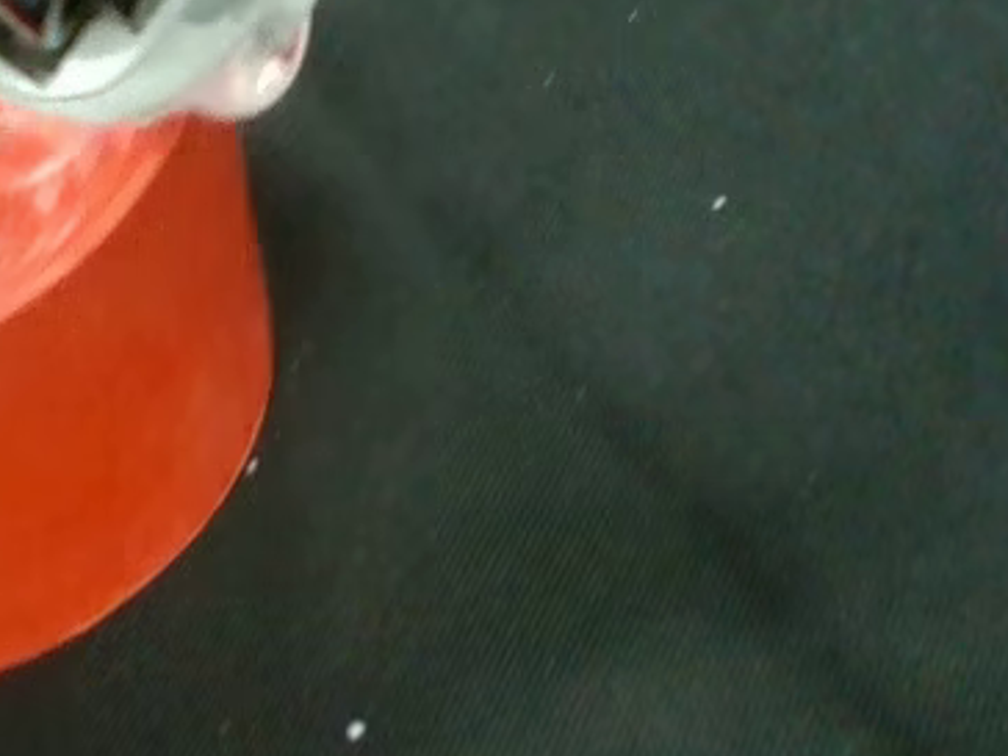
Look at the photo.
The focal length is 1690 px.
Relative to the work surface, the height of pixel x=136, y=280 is 4 centimetres.
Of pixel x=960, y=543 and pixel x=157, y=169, pixel x=960, y=543 is lower.
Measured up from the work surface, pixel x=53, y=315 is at 4 centimetres.
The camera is 15 centimetres above the work surface.
